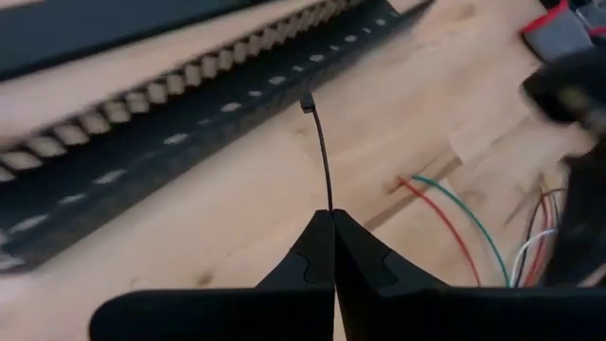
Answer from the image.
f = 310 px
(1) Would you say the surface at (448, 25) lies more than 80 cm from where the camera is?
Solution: no
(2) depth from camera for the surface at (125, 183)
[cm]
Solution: 20.1
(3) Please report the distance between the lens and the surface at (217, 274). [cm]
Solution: 20.3
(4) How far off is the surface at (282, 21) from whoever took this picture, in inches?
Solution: 9.6
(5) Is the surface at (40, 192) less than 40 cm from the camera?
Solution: yes
